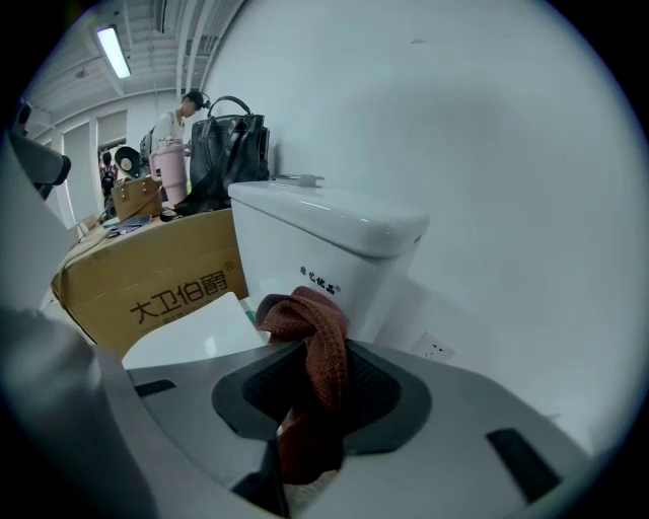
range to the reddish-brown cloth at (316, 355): 0.09 m
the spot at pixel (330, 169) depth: 0.34 m
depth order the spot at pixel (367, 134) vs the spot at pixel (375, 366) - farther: The spot at pixel (367, 134)
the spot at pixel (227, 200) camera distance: 0.40 m
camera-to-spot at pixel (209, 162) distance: 0.33 m
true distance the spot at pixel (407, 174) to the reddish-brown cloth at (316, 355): 0.29 m
